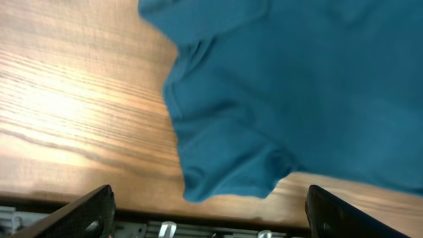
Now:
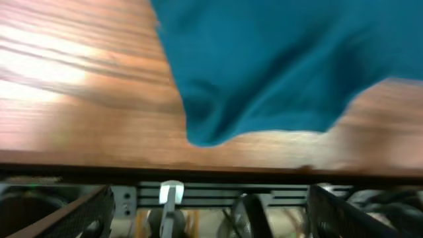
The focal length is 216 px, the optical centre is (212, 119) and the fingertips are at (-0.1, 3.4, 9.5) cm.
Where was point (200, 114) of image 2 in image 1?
[193, 184]
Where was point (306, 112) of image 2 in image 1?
[252, 186]
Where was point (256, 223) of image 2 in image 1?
out of view
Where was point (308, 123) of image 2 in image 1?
[254, 192]
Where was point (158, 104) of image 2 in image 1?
[169, 176]
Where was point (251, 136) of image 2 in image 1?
[221, 197]
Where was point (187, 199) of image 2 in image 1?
[177, 235]
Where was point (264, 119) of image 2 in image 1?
[229, 188]
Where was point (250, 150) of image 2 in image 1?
[220, 205]
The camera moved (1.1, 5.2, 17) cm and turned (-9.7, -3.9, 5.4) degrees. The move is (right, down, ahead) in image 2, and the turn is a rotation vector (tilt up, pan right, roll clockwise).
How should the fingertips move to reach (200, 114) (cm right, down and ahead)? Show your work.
Match in image 1: (193, 184)
Lens distortion: small
Corrected for the turn = (193, 184) rotated by (9.7, 3.9, -5.4) degrees = (212, 146)
Parallax in y = 146 - 114 = 32 px
Pixels from centre = 146 - 119 = 27 px
Depth = (focal length * move down - pixels from centre * move ahead) / parallax = (216 * 5.2 - 27 * 17) / 32 = (1123.2 - 459) / 32 = 664.2 / 32 = 20.8 cm
Right of the camera = (x - centre x) * depth / focal length = (200 - 212) * 20.8 / 216 = -1.2 cm
Down from the camera = (y - centre y) * depth / focal length = (114 - 119) * 20.8 / 216 = -0.5 cm
Offset = (right, down, depth) - fingertips = (-1.2, -0.5, 20.8) - (-0.1, 3.4, 9.5) = (-1.1, -3.9, 11.3) cm
Between the fingers? no
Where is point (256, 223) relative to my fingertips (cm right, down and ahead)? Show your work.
Match in image 1: out of view, so can't triangulate
Depth by eye: about 25.2 cm
Right of the camera: about 5.3 cm
Down from the camera: about 12.2 cm
Offset = (right, down, depth) - fingertips = (5.3, 12.2, 25.2) - (-0.1, 3.4, 9.5) = (5.4, 8.8, 15.7) cm
Between the fingers? no
